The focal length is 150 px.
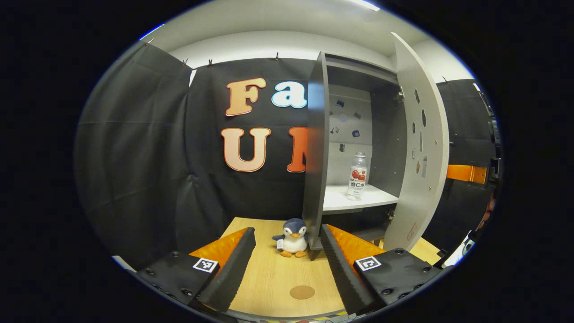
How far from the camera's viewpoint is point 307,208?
2.050 ft

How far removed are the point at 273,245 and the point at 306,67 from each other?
134.2cm

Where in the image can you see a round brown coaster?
(302, 292)

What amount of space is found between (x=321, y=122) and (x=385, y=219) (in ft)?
1.840

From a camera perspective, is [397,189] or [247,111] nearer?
[397,189]

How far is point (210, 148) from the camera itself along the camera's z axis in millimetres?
887

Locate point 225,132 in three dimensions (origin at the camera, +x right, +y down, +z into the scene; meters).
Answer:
(-0.397, -0.235, 0.864)

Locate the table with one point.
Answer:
(269, 278)

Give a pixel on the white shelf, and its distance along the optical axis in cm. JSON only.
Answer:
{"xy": [341, 205], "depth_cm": 44.3}

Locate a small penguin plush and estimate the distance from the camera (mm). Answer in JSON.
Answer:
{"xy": [291, 237], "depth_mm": 539}

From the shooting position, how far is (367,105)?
0.665 m

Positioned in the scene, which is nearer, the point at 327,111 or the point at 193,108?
the point at 327,111

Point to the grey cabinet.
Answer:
(316, 148)

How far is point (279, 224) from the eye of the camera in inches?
34.32

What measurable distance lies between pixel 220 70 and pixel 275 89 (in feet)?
1.666

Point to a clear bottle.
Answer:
(358, 176)

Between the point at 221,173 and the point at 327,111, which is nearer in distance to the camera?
the point at 327,111

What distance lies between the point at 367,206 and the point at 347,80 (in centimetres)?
62.3

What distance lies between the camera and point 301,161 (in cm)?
86.7

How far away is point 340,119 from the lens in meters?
0.684

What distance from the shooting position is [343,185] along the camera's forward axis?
0.691 metres

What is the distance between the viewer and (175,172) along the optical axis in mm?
711

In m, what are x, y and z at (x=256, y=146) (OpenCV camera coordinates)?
(-0.182, -0.124, 0.871)
